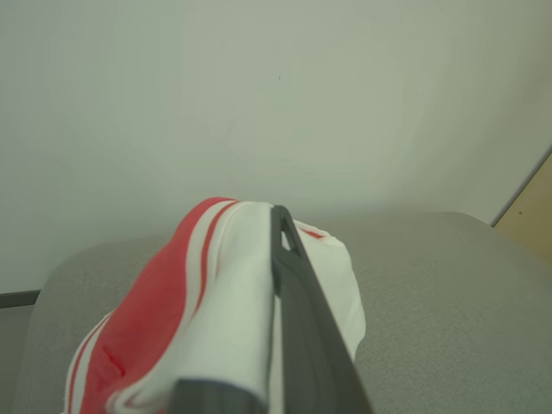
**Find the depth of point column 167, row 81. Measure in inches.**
Roughly 19.3 in.

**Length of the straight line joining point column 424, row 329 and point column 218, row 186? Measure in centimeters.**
Roughly 46.4 cm.

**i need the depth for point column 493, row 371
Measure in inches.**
Roughly 13.6 in.

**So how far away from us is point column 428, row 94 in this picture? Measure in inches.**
Roughly 26.7 in.

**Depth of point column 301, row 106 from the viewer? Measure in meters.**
Roughly 0.597 m.

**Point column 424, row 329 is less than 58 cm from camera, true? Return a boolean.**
True

